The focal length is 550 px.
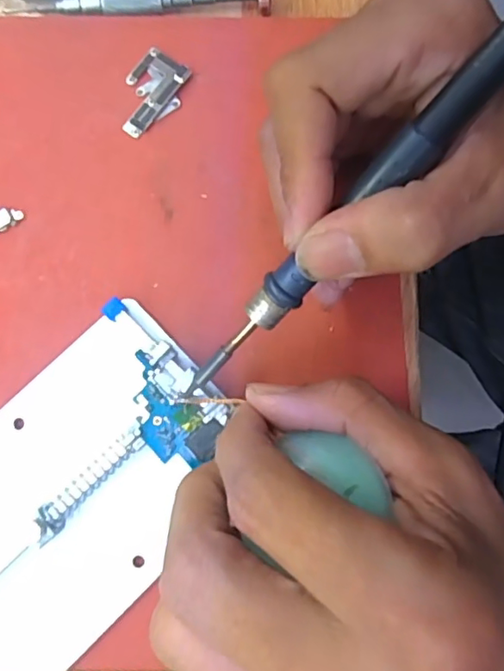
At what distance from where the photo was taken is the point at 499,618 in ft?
0.391

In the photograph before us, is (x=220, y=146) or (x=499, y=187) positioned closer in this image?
(x=499, y=187)

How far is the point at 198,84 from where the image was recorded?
216mm

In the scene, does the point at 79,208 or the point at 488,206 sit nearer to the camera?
the point at 488,206

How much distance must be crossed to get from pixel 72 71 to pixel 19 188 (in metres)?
0.055

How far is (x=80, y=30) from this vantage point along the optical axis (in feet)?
0.712

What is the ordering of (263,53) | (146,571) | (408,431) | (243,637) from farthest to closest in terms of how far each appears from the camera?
(263,53), (146,571), (408,431), (243,637)

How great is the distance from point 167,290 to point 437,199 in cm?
10.8

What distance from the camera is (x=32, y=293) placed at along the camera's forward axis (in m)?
0.207

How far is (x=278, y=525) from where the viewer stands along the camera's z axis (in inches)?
5.06

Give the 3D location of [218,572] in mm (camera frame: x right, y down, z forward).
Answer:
(-8, 52, 130)

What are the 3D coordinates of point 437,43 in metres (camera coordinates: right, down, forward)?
(0.048, -0.076, 0.136)

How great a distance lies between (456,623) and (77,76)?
0.222 metres

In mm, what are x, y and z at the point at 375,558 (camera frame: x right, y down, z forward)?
(25, 45, 121)

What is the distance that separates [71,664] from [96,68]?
22.2cm

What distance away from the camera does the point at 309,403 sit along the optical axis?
0.163m

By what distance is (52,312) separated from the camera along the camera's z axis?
0.207 m

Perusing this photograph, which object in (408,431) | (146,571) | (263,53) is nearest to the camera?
(408,431)

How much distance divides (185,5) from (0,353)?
0.533 feet

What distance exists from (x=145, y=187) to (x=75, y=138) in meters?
0.036

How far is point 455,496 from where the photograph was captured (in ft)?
0.494

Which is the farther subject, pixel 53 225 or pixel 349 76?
pixel 53 225

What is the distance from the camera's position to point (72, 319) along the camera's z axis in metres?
0.207
